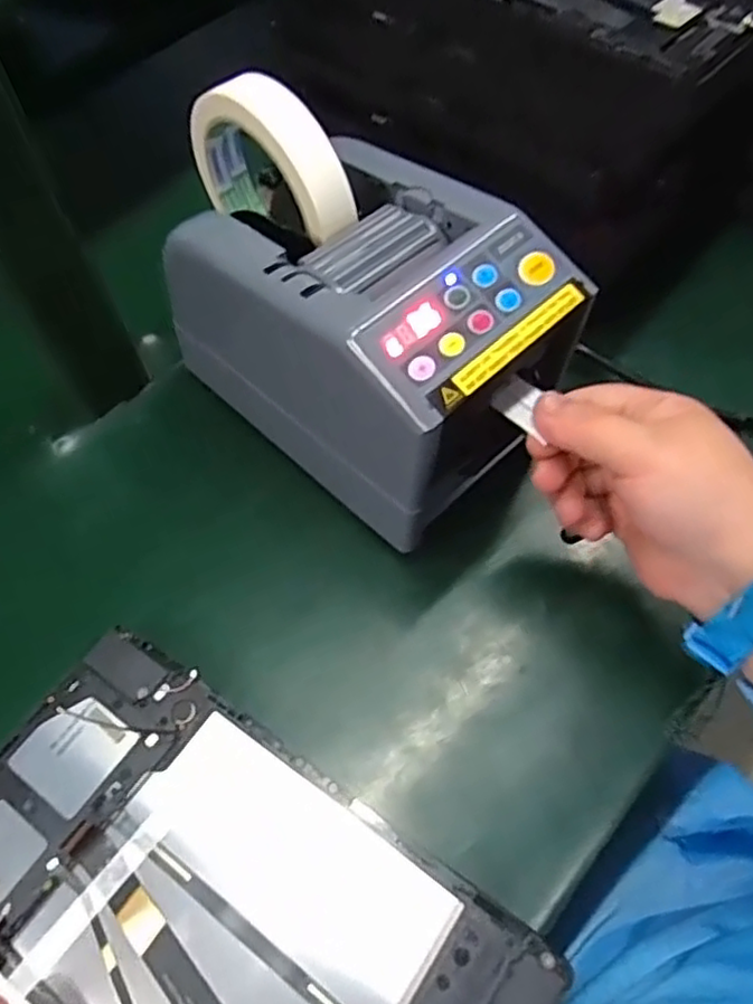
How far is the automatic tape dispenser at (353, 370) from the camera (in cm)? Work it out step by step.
Edges: (193, 216), (488, 472)
Physical span ≈ 20.0 cm
Span in the image = sqrt((488 - 193)^2 + (472 - 216)^2) = 391 px
Focal length ≈ 730 px
Distance = focal length * physical span / span in the image = 730 * 20.0 / 391 = 37.3 cm
